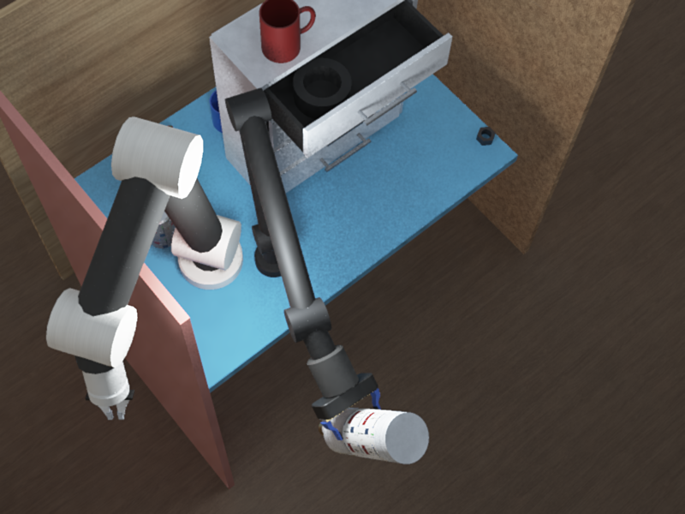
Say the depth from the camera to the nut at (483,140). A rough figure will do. 2.4 m
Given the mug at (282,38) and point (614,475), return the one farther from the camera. point (614,475)
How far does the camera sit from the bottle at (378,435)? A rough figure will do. 1.8 m
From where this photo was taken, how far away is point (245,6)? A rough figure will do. 2.7 m
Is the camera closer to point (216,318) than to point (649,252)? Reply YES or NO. YES
